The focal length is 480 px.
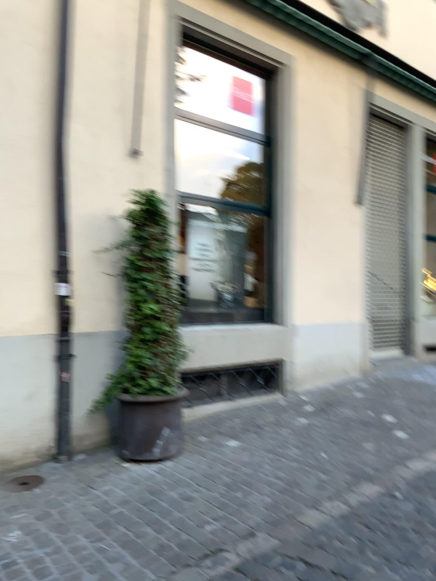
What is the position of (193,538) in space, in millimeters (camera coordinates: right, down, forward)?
(-129, 1365, 2596)

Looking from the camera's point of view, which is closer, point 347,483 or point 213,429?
point 347,483

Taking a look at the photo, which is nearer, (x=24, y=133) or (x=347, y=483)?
(x=347, y=483)

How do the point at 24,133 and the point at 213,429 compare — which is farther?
the point at 213,429

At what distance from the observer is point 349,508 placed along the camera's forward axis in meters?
2.83

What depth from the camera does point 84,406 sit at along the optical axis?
158 inches

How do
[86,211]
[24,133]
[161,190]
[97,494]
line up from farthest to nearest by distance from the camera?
[161,190] → [86,211] → [24,133] → [97,494]

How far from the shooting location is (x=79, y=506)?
118 inches

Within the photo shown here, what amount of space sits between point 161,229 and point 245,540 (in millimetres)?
2481

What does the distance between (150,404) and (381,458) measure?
1.78 meters

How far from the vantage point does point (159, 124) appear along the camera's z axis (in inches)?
184

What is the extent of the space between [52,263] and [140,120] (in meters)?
1.63

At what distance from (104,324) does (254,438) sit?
1.60m

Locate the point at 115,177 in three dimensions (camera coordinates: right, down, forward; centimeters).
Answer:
(-91, -96, 434)

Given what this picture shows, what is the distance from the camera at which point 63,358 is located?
13.1 ft

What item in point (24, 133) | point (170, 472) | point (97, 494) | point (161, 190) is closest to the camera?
point (97, 494)

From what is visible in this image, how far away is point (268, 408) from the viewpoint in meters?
4.77

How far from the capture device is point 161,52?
4.70 meters

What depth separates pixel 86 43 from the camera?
4.20 meters

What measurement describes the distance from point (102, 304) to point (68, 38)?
7.45 feet

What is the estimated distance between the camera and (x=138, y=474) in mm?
3416

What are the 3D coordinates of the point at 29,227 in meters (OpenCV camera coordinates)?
(-1.48, -0.45, 3.81)

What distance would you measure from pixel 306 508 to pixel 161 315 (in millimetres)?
1887
